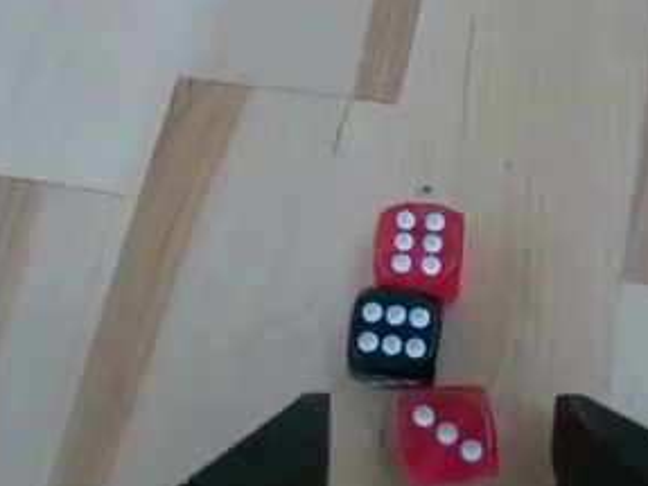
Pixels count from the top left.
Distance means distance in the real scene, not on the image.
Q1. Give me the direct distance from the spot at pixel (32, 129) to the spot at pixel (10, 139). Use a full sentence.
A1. In the real scene, the spot at pixel (32, 129) and the spot at pixel (10, 139) are separated by 5 millimeters, point to point.

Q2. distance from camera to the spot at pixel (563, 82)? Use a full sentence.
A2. From the lens, the spot at pixel (563, 82) is about 134 millimeters away.

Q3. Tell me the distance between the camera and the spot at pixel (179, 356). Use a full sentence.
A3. The z-distance from the camera to the spot at pixel (179, 356) is 129 millimeters.

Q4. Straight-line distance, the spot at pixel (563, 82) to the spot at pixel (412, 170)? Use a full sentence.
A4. From the spot at pixel (563, 82) to the spot at pixel (412, 170) it is 32 millimeters.

